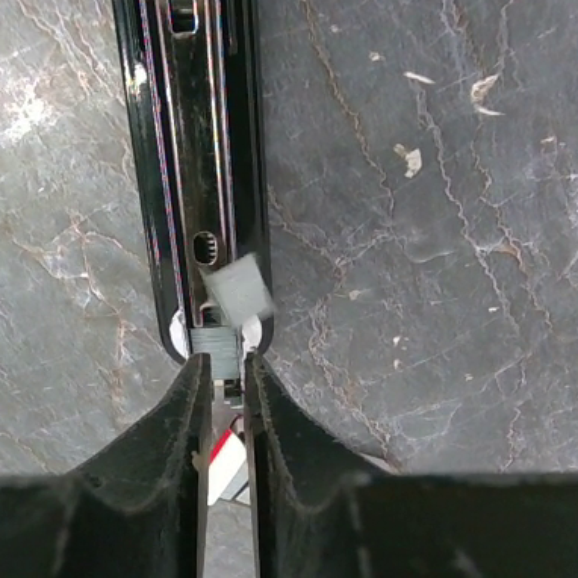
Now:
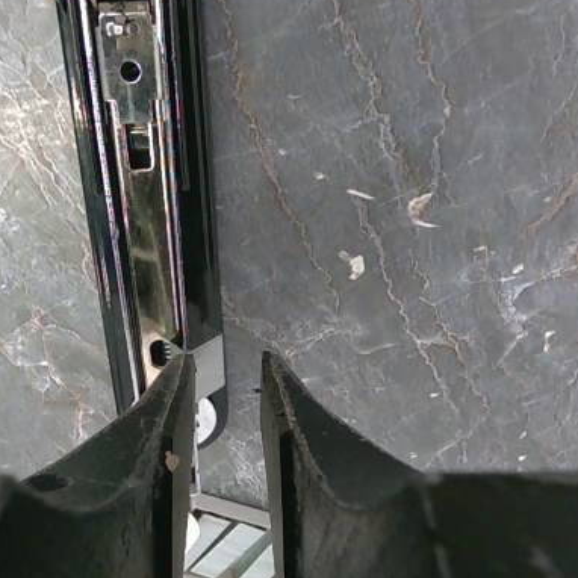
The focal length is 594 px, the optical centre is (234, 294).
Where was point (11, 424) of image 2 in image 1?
[52, 342]
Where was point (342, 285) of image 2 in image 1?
[397, 184]
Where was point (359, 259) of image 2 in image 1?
[416, 154]
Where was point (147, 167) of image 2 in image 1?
[191, 29]
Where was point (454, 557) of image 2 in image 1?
on the gripper
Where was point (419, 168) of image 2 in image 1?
[485, 45]
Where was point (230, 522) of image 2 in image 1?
hidden
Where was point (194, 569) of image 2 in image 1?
[239, 498]
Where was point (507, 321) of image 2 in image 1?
[575, 225]
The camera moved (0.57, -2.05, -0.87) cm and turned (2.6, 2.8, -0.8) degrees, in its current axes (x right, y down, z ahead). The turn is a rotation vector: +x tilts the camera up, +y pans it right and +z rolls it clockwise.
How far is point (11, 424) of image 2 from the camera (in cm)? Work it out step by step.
Match in image 1: (52, 342)
Lens distortion: small
Corrected for the turn = (52, 342) rotated by (-2.6, -2.8, 0.8) degrees = (18, 367)
Shift in y = 367 - 424 = -57 px
Pixels from centre = 367 - 294 = 73 px
Depth = (focal length × move down - pixels from centre × move ahead) / shift = (594 × (-2.05) - 73 × (-0.87)) / (-57) = (-1217.7 - (-63.51)) / (-57) = -1154.19 / (-57) = 20.2 cm
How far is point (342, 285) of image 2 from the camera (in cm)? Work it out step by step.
Match in image 1: (397, 184)
Lens distortion: small
Corrected for the turn = (397, 184) rotated by (-2.6, -2.8, 0.8) degrees = (366, 215)
Shift in y = 215 - 285 = -70 px
Pixels from centre = 215 - 294 = -79 px
Depth = (focal length × move down - pixels from centre × move ahead) / shift = (594 × (-2.05) - (-79) × (-0.87)) / (-70) = (-1217.7 - 68.73) / (-70) = -1286.43 / (-70) = 18.4 cm
